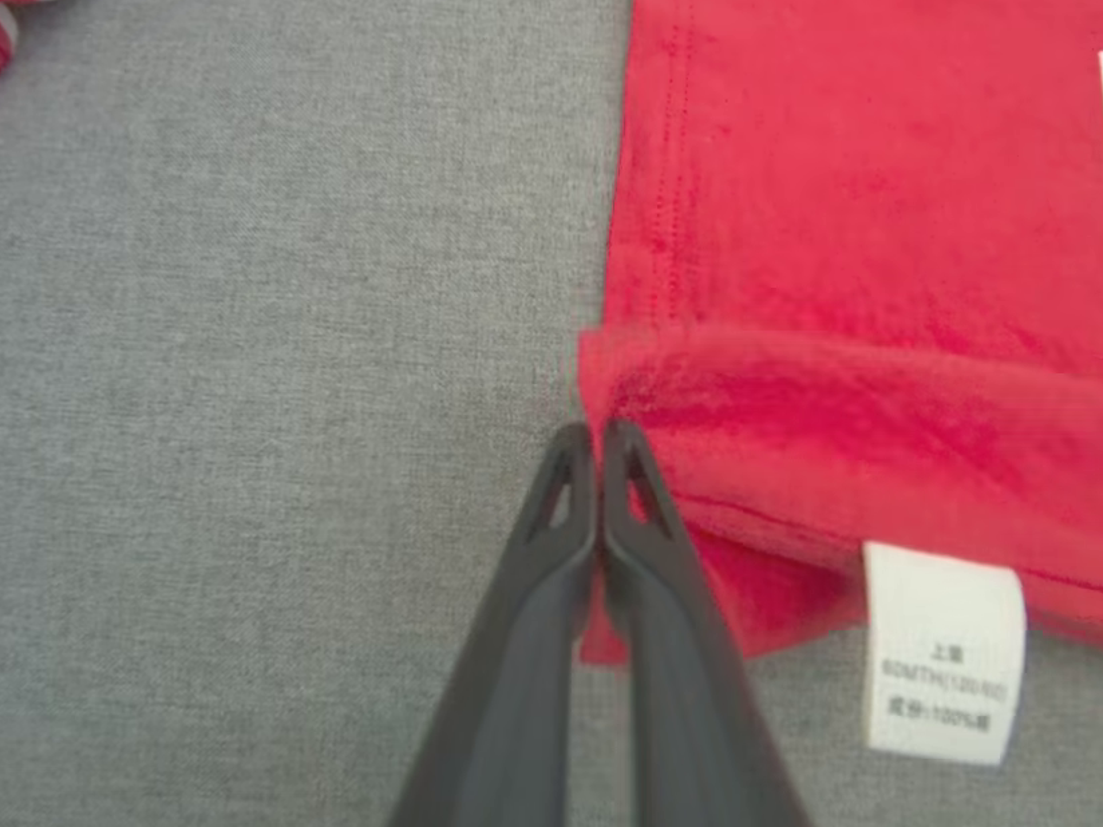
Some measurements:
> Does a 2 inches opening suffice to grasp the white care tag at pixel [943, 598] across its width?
Yes.
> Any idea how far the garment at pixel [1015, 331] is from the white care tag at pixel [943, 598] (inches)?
3.9 inches.
